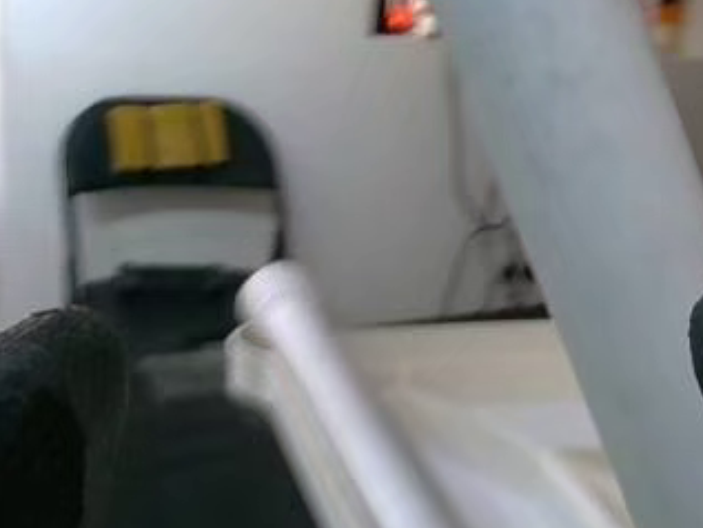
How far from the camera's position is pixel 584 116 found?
0.511ft

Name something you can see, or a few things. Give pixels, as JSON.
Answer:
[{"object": "dark folding chair", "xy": [174, 302]}]

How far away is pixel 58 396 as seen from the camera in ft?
0.26

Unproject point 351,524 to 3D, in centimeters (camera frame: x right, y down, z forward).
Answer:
(0.0, 12.0, 41.0)

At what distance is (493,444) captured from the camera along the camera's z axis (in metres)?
0.49

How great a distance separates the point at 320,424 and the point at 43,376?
39.5 centimetres

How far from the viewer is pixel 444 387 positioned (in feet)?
1.79

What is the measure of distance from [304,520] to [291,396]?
73mm

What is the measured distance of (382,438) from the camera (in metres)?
0.44

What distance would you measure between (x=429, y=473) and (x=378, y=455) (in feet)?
0.11

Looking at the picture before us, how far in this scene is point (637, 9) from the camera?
0.530 feet

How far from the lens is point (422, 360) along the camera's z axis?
0.56 meters

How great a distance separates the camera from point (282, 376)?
20.31 inches

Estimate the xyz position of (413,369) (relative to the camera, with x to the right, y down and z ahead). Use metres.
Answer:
(0.039, 0.065, 0.548)
